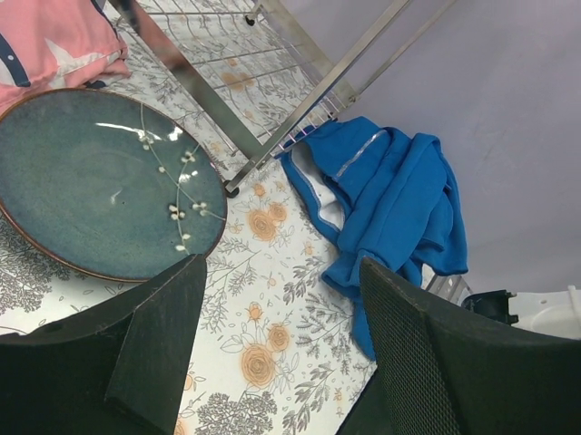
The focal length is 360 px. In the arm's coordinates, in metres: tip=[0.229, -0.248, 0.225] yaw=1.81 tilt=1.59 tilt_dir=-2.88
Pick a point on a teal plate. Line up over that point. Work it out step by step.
Teal plate: at (110, 188)
Spot straight below the gripper: (119, 379)
Offset right in the picture ≈ -0.062 m
Offset up in the picture ≈ 0.159 m
Picture right, in the arm's axes = (cos(yaw), sin(yaw)) = (cos(1.81), sin(1.81)) = (-0.237, 0.972)
Picture up, in the arm's axes = (-sin(yaw), cos(yaw)) = (-0.972, -0.237)
Move = offset right × picture right + offset up × picture up = -0.062 × (-0.237, 0.972) + 0.159 × (-0.972, -0.237) = (-0.140, -0.098) m
New position = tip + move = (0.229, -0.248) + (-0.140, -0.098) = (0.089, -0.346) m
Distance to move = √((-0.140)² + (-0.098)²) = 0.171 m
Lined up before the move (within 0.02 m)? 0.171 ≥ 0.02, so no
